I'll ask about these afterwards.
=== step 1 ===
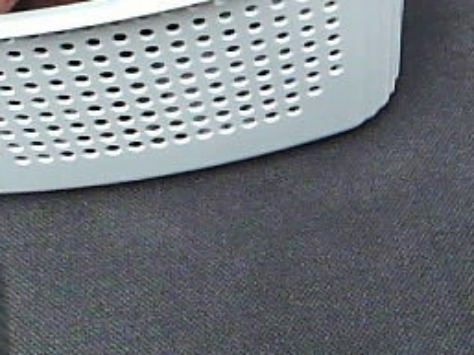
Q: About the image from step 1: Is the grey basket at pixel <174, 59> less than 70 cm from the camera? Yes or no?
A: yes
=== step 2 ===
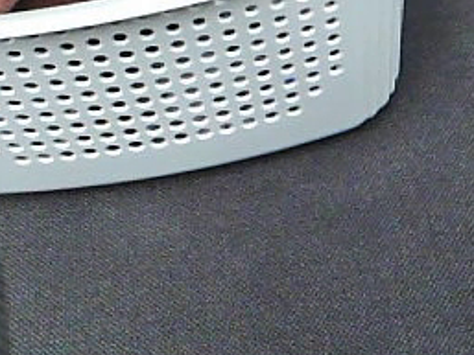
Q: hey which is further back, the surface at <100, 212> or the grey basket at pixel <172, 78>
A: surface at <100, 212>
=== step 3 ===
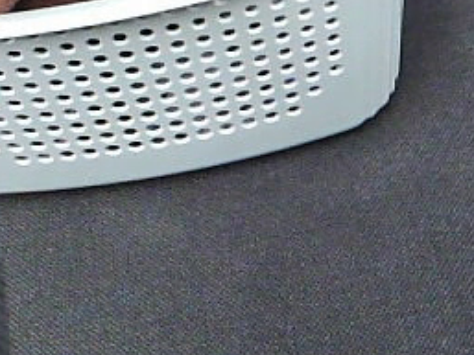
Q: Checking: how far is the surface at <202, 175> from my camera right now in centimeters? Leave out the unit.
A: 43.8
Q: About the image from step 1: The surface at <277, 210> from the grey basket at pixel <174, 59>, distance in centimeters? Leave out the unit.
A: 9.7
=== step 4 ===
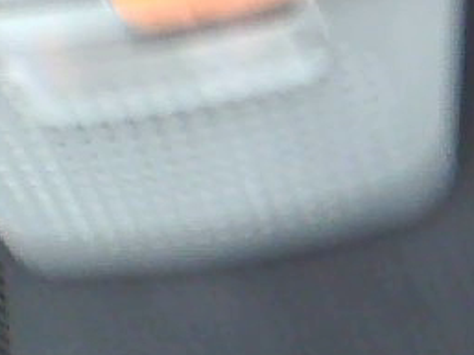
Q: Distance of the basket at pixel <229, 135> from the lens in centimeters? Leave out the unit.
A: 37.7
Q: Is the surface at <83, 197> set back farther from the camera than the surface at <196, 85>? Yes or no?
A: yes
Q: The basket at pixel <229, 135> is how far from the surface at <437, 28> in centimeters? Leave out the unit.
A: 9.5
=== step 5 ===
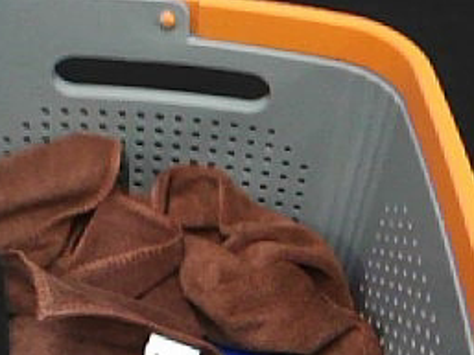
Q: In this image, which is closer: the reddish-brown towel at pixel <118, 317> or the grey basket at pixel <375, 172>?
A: reddish-brown towel
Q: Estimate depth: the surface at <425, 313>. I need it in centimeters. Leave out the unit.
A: 39.8
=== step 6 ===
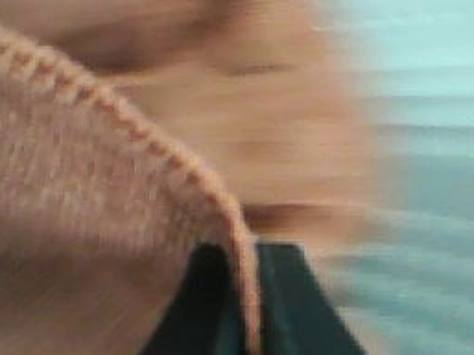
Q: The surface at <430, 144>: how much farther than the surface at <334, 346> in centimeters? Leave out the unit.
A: 16.6
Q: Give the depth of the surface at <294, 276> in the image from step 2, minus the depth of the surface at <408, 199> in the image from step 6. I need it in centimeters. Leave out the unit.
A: 14.1
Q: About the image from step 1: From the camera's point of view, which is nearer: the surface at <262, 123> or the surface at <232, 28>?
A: surface at <232, 28>
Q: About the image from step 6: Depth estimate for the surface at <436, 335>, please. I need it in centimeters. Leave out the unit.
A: 24.2
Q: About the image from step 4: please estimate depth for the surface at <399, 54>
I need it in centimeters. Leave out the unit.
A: 35.9
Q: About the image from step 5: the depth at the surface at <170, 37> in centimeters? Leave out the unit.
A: 46.4
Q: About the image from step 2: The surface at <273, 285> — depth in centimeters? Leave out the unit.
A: 40.2
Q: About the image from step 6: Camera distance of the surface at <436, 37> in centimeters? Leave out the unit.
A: 23.7
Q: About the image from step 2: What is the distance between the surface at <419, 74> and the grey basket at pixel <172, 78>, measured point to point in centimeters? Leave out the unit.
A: 14.4
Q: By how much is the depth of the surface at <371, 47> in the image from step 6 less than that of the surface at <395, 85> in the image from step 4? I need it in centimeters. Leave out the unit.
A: 11.6
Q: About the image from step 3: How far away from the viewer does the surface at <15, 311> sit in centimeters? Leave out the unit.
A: 41.2
